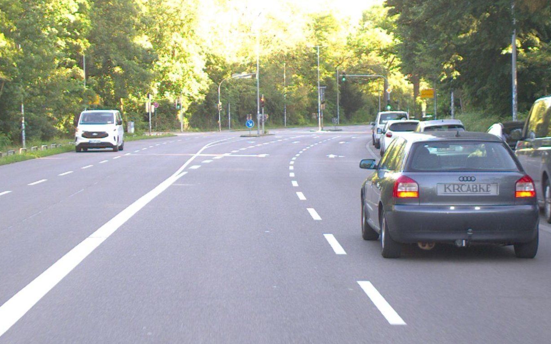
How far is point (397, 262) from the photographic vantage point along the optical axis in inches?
662

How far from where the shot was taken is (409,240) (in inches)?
629

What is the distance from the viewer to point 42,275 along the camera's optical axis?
15.1m

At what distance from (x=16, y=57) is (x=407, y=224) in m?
50.3

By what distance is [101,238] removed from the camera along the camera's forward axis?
64.9 ft

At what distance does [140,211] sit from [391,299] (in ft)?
40.5

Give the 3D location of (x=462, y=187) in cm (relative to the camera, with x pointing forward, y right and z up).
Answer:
(1582, 190, -16)

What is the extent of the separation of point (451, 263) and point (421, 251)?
2.51 ft

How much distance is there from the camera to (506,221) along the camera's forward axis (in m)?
15.8

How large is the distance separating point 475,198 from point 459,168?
2.33 m

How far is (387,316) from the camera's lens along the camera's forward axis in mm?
12242

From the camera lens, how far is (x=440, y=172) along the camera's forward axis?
1654 cm

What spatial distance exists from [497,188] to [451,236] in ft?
2.19

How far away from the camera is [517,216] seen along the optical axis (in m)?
15.9

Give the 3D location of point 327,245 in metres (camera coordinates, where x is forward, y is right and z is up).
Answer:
(19.07, 0.64, -0.89)

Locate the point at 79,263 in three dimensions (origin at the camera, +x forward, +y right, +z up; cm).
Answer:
(1632, -206, -97)

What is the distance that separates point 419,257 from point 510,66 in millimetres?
46243

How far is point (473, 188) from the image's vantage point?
15.8 meters
